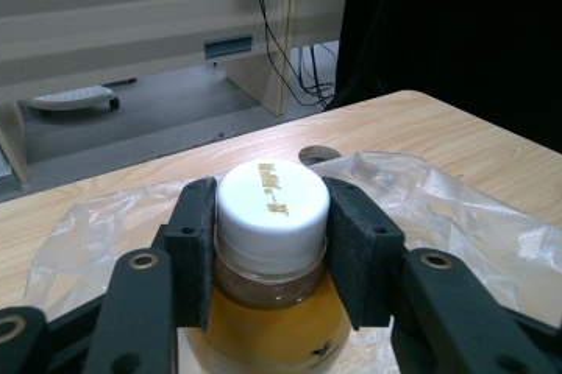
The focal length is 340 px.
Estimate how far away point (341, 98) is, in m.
1.417
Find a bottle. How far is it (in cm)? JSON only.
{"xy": [277, 331], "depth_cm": 8.0}
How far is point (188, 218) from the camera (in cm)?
7.8
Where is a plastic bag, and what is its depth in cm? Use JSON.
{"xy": [451, 220], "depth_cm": 22.9}
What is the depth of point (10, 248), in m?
0.290
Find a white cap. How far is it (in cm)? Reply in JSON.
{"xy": [272, 195], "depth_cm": 7.4}
